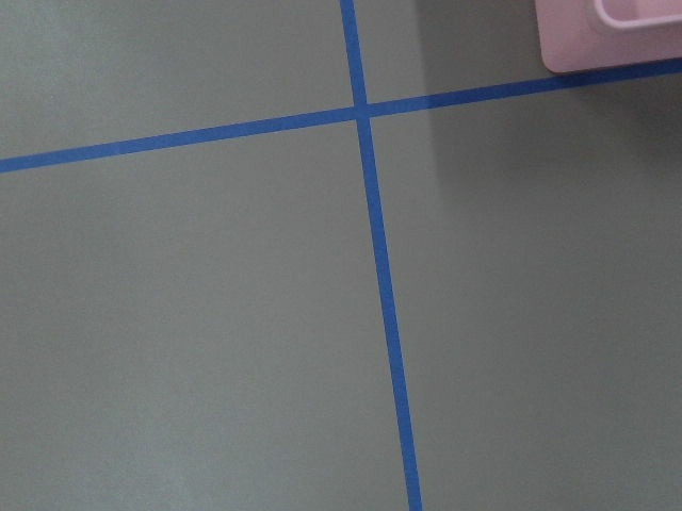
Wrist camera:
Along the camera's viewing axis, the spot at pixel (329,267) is 14.7 in out.
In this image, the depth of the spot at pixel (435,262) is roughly 14.5 in.
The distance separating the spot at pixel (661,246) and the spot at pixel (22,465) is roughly 20.3 in.
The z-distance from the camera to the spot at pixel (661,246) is 14.3 in.
